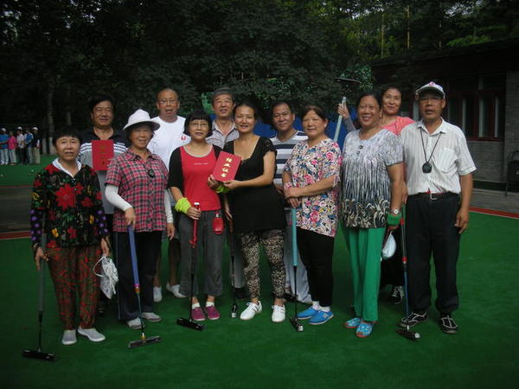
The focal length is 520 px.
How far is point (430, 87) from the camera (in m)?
3.351
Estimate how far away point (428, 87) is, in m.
3.402
